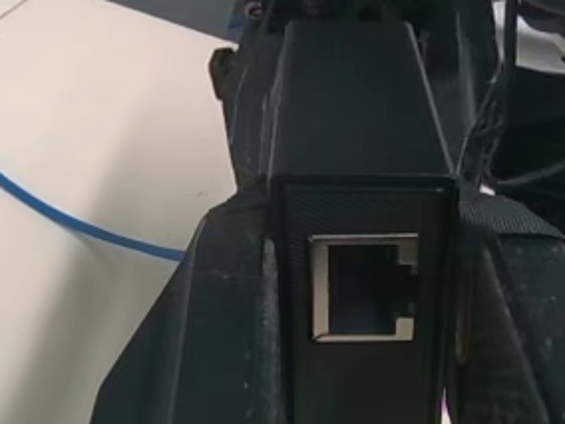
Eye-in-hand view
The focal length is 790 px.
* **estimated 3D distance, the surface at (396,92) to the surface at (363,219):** 2.8 cm
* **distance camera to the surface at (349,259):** 8.7 cm
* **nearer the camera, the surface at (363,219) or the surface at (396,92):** The surface at (363,219)
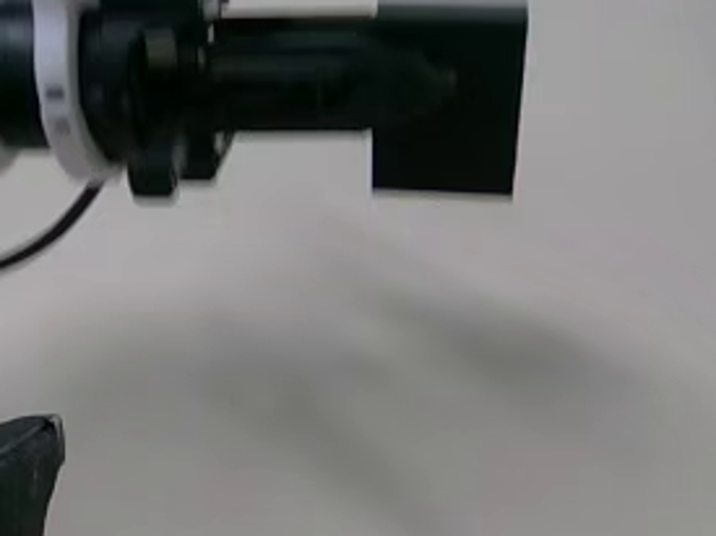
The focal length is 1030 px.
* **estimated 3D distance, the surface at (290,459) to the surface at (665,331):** 14.1 cm
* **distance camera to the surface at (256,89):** 28.4 cm
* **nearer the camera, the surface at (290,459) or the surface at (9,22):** The surface at (9,22)
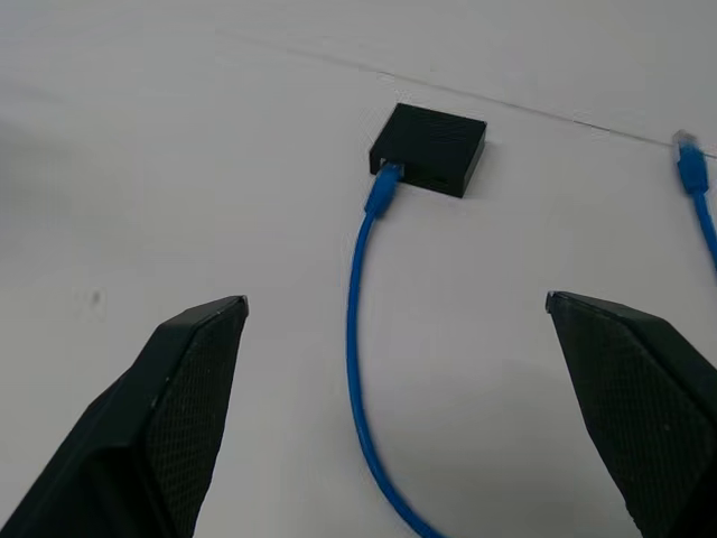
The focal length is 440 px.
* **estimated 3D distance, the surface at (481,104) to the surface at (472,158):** 6.0 cm
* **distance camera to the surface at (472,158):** 21.3 cm
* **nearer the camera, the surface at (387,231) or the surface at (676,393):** The surface at (676,393)
